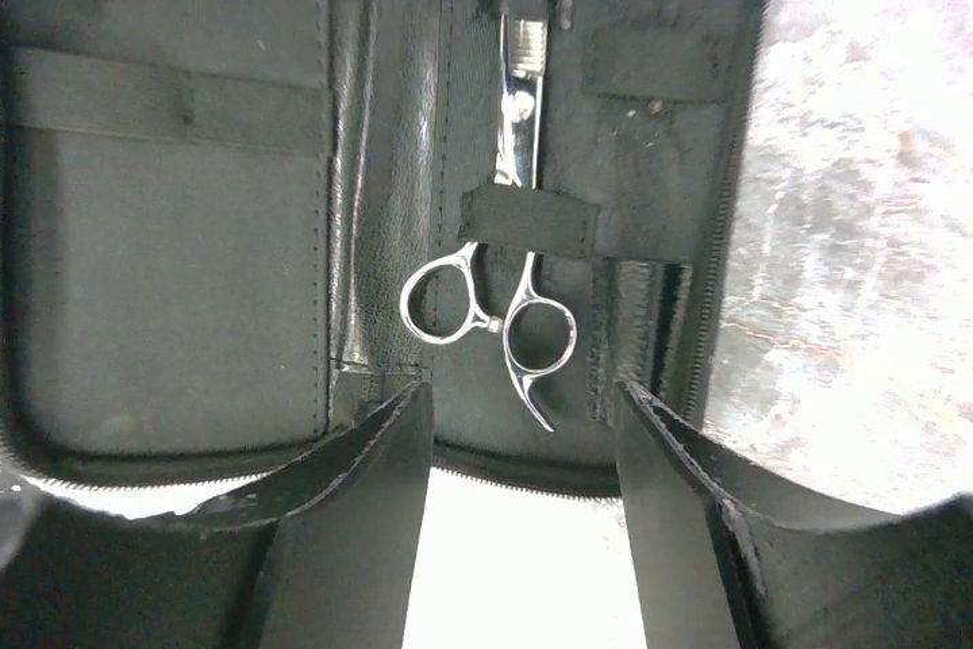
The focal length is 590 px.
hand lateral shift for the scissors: 1 millimetre left
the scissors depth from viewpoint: 166 millimetres
